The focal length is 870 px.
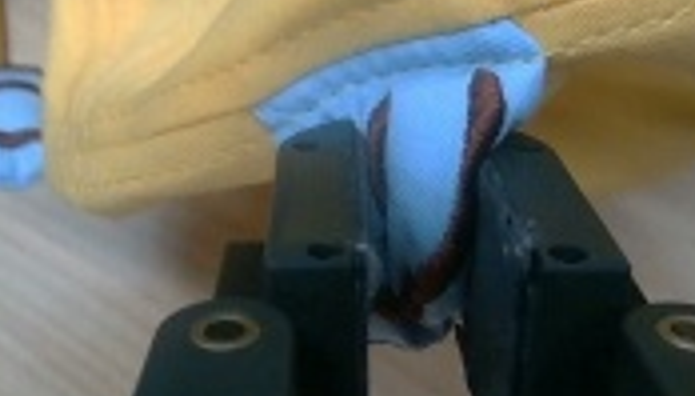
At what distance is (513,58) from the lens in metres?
0.095

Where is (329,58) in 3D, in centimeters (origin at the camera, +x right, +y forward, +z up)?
(-0.2, 10.5, 1.7)

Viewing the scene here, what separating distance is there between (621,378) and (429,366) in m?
0.150

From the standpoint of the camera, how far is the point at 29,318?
0.227 meters

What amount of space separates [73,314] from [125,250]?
2.3cm

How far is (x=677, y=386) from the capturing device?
6.6 cm

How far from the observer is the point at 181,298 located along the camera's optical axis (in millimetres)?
231

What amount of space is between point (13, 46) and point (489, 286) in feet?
0.794

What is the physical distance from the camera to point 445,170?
9.6 centimetres

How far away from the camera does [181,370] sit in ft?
0.220

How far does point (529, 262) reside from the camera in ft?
0.258

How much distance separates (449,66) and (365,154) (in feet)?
0.045

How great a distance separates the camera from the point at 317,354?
0.256ft

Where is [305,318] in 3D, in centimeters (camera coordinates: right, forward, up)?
(-0.4, 7.7, -1.0)

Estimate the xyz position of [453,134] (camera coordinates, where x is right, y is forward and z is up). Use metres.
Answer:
(0.012, 0.095, 0.007)

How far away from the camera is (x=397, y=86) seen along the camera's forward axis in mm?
100
